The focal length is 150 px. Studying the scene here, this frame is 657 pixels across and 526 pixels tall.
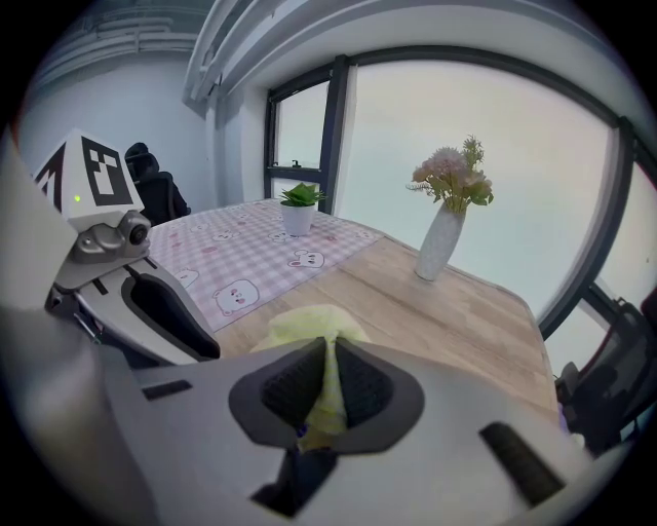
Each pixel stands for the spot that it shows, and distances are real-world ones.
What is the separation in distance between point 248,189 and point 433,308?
1.873 m

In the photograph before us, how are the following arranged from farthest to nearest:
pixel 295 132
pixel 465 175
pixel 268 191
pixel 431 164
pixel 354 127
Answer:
pixel 268 191, pixel 295 132, pixel 354 127, pixel 431 164, pixel 465 175

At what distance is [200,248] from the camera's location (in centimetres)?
36.8

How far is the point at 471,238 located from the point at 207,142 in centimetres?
279.3

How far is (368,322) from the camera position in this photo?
0.242m

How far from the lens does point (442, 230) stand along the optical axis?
288 millimetres

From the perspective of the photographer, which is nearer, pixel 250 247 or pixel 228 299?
pixel 228 299

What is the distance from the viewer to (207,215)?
1.988ft

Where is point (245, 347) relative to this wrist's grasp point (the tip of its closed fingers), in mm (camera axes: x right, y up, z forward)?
(-110, -63, 73)

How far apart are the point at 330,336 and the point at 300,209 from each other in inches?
15.09

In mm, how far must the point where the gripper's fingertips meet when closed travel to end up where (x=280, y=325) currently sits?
45

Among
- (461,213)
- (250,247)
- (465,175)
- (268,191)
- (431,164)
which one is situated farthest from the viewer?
(268,191)

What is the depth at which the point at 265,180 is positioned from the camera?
5.107ft

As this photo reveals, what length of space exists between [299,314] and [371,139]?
44.47 inches

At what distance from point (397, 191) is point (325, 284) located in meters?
0.845

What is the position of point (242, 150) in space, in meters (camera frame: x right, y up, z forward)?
(-0.897, 1.134, 1.236)

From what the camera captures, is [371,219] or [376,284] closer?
[376,284]

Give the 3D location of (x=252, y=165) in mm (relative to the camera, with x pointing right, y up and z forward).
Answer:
(-846, 1031, 1385)

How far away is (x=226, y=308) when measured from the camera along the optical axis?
0.742ft

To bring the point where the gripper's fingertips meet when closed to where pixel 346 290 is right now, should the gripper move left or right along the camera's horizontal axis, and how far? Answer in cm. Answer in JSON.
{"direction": "right", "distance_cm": 3.6}

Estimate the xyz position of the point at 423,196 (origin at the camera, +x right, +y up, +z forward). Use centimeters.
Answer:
(52.6, 37.8, 77.2)

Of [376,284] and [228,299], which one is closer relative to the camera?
[228,299]

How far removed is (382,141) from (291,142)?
93.4 cm

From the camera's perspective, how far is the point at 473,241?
25.79 inches

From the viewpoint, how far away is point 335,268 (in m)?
0.357

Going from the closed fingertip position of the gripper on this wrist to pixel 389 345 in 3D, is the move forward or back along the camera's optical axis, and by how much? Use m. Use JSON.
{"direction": "forward", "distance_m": 0.100}

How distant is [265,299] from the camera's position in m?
0.257
